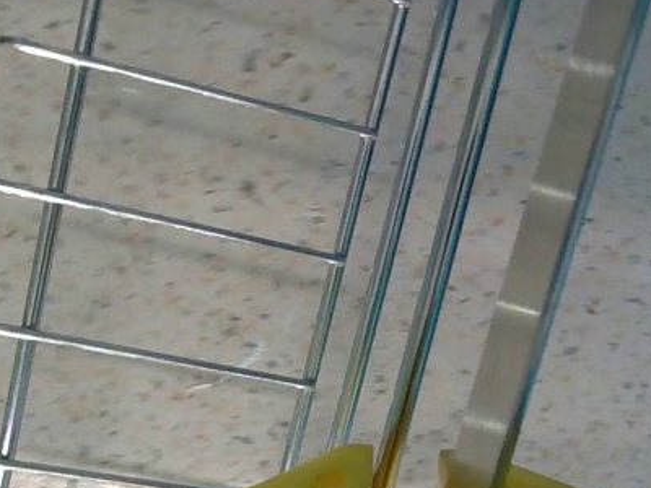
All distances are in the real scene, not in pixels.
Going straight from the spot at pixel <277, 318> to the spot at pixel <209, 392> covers 27mm.
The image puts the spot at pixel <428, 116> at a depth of 158mm.
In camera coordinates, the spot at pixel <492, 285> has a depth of 170mm.
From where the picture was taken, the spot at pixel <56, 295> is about 172mm away.
